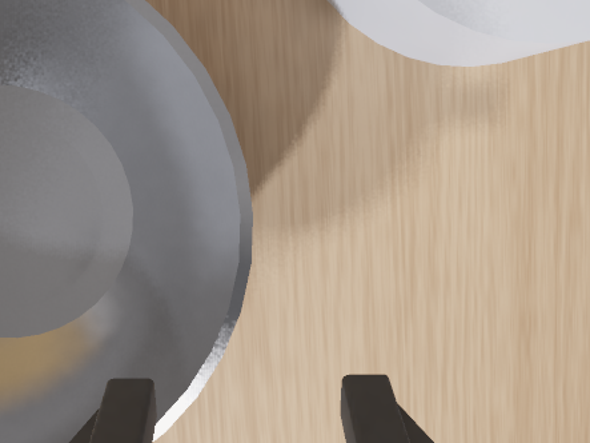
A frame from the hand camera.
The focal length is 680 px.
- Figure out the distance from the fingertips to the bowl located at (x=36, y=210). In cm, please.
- 11.2 centimeters
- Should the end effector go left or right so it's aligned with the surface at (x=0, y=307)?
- Left
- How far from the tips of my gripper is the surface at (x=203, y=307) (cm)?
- 7.0 centimeters
